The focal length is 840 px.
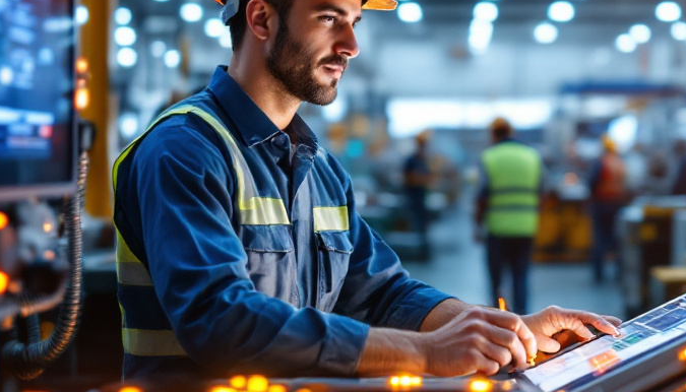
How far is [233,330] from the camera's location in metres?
1.42

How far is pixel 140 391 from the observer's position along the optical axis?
3.89ft

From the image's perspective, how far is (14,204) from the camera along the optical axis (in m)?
1.26

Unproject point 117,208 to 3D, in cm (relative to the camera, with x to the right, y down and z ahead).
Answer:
(-46, 2, 176)

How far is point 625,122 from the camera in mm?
18843

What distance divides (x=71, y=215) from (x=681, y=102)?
1563 cm

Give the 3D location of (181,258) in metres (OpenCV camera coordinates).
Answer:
(-0.28, 0.11, 1.50)

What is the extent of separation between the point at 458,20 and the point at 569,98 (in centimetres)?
381

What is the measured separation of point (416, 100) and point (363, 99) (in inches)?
165

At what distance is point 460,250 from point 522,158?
19.9ft

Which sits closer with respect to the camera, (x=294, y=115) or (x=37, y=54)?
(x=37, y=54)

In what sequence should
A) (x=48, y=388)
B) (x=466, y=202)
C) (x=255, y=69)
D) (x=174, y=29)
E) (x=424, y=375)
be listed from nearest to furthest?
(x=424, y=375) < (x=255, y=69) < (x=48, y=388) < (x=174, y=29) < (x=466, y=202)

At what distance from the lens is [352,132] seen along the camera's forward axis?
64.5 feet

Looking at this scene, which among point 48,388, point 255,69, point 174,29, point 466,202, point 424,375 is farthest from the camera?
point 466,202

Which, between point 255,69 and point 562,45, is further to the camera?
point 562,45

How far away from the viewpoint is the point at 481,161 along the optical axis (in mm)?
7241

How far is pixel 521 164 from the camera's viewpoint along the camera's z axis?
7.01 meters

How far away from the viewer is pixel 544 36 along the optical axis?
23371 millimetres

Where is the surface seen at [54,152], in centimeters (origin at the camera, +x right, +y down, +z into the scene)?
(-46, -7, 139)

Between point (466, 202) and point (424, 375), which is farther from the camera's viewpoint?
point (466, 202)

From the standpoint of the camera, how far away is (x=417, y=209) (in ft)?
38.0

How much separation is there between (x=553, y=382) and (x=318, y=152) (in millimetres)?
893

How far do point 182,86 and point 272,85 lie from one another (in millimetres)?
4096
